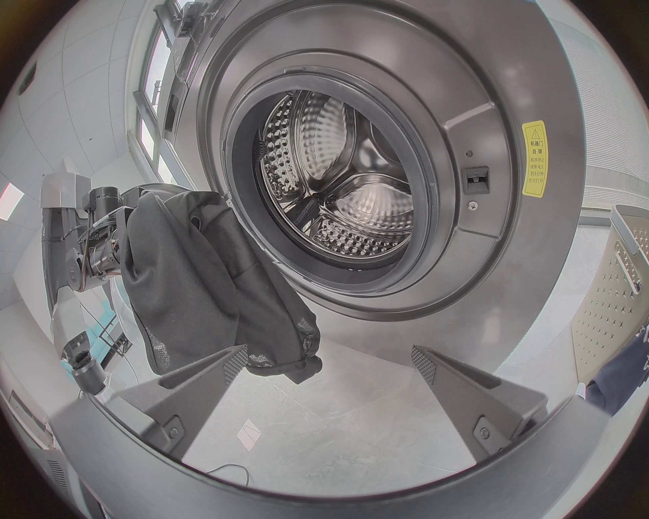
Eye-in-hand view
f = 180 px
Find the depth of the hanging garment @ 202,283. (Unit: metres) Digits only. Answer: 0.135
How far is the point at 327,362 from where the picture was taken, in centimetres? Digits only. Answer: 51.7
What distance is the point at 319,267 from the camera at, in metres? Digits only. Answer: 0.354
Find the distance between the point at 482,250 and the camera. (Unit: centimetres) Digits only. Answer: 13.2
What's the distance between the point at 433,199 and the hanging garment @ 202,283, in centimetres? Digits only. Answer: 21.4
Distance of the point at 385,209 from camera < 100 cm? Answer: Yes.
